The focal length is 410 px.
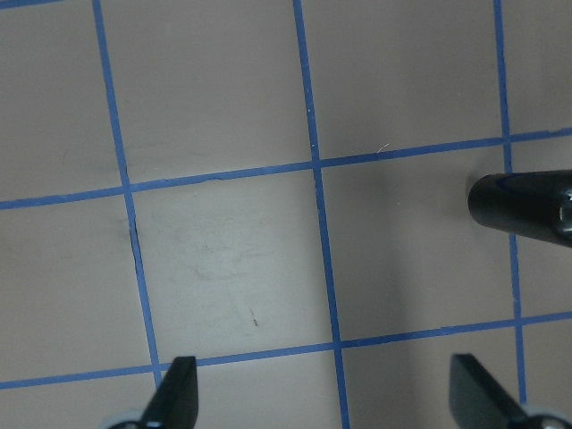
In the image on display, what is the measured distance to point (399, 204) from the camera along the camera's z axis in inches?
20.71

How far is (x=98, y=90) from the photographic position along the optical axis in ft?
1.664

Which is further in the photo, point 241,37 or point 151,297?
point 151,297

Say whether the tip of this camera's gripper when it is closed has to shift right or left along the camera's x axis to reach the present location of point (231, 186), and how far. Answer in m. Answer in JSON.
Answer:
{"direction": "left", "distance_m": 0.085}

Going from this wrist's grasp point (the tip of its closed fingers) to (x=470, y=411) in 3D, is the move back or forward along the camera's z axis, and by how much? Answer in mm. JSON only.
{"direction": "back", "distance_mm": 32}

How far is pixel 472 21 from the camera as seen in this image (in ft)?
1.651

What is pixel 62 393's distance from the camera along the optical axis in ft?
1.798

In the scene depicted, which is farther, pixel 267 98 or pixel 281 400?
pixel 281 400

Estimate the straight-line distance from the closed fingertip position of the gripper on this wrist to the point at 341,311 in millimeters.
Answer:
390

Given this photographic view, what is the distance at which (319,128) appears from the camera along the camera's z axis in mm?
515

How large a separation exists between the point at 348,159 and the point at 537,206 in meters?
0.218

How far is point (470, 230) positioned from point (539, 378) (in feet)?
0.742

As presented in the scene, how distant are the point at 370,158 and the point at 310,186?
83 millimetres

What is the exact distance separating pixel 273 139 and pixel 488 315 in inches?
14.27

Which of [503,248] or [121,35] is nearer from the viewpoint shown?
[121,35]

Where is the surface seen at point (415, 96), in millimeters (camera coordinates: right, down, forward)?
(155, -146, 512)

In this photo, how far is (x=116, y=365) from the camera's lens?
0.544 m

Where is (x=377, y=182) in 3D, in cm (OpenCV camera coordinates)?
(11.1, -3.9, 52.3)

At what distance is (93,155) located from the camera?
1.691ft

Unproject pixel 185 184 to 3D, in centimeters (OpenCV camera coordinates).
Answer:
(-13.2, -3.7, 52.1)

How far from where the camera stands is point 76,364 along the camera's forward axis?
54.4 cm

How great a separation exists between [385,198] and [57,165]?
414 millimetres

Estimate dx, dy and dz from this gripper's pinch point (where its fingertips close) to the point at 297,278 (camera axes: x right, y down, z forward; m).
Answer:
(-0.002, 0.025, 0.374)

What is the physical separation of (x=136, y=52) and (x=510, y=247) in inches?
20.88

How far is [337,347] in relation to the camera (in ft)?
1.788
